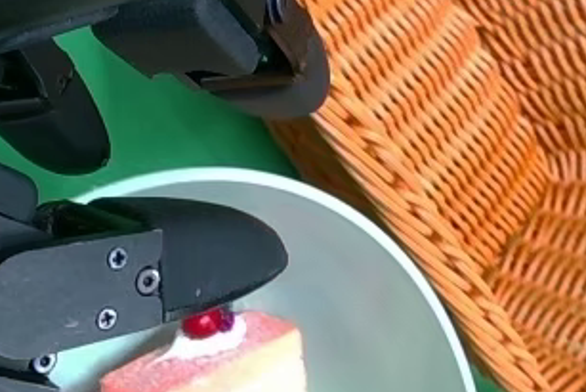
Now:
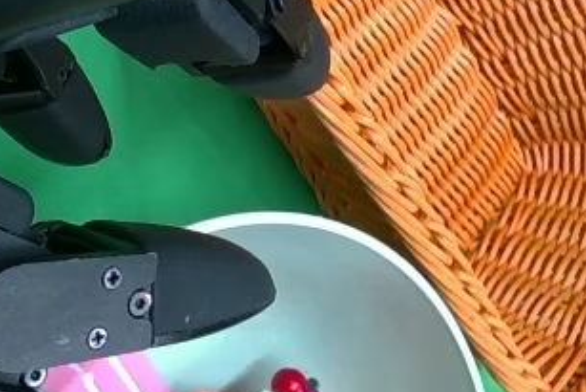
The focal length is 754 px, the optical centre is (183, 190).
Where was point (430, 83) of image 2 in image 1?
[446, 88]
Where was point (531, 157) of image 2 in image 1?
[557, 166]
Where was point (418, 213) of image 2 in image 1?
[433, 235]
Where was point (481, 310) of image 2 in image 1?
[504, 340]
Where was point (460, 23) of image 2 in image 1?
[479, 24]
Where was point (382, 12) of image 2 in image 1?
[394, 14]
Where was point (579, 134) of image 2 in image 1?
out of view
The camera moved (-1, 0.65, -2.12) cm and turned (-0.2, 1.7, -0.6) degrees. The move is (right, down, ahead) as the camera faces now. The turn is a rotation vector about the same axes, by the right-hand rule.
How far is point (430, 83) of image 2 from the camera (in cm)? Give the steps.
Same point in image 1: (446, 88)
Lens distortion: small
Corrected for the turn = (446, 88) rotated by (0.2, -1.7, 0.6) degrees = (422, 89)
Shift in x = 422 - 430 = -8 px, too small to triangulate
Depth ≈ 36.7 cm
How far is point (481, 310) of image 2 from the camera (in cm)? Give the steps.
Same point in image 1: (504, 340)
Lens distortion: small
Corrected for the turn = (504, 340) rotated by (0.2, -1.7, 0.6) degrees = (476, 339)
Shift in y = 339 - 310 = 29 px
Pixels from centre = 339 - 190 = 149 px
Depth = (focal length × move down - pixels from centre × move ahead) / shift = (754 × 0.65 - 149 × (-2.12)) / 29 = (490.1 - (-315.88)) / 29 = 805.98 / 29 = 27.8 cm
